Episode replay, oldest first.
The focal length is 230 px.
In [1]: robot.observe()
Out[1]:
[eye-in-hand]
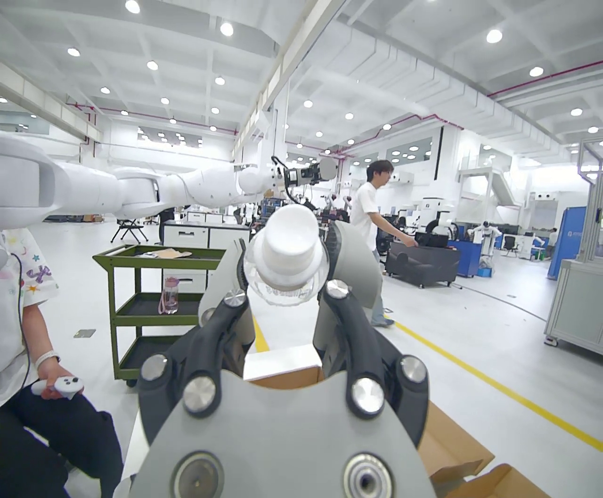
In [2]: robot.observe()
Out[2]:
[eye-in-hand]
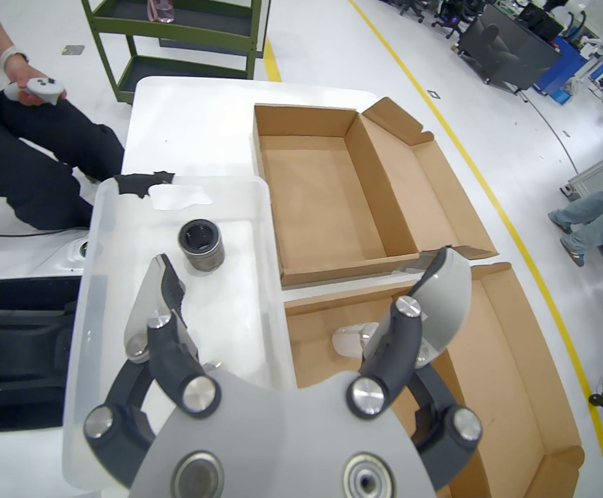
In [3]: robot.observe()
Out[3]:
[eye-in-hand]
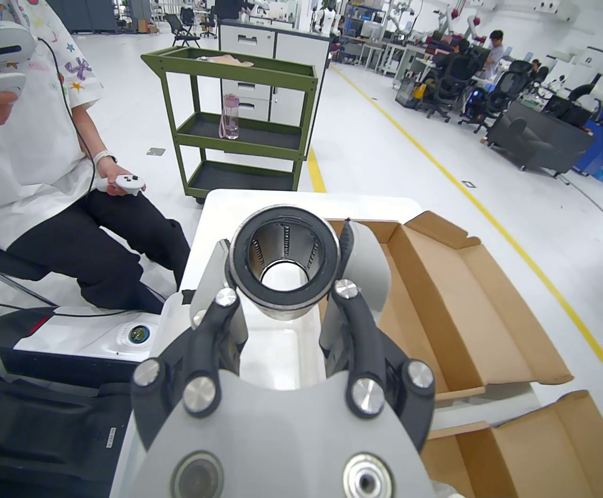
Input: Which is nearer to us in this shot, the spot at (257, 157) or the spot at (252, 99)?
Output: The spot at (252, 99)
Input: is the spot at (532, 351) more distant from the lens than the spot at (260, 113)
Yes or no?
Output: No
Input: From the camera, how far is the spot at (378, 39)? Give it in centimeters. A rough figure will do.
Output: 409 centimetres
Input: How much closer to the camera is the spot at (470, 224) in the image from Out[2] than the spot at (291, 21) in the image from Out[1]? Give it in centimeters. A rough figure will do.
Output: 239 centimetres
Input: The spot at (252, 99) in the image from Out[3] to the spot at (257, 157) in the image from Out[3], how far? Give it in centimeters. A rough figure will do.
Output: 44 centimetres
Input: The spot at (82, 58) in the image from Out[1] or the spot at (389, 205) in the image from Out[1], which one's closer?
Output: The spot at (82, 58) in the image from Out[1]
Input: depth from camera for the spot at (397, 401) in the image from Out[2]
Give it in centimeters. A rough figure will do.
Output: 30 centimetres
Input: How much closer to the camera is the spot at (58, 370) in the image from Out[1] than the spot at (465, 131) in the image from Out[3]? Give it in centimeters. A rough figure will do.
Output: 249 centimetres
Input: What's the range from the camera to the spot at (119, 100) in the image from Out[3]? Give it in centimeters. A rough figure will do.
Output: 232 centimetres
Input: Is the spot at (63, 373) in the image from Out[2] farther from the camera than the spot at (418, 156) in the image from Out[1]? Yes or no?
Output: No
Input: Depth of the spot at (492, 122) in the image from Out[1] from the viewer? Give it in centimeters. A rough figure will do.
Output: 368 centimetres
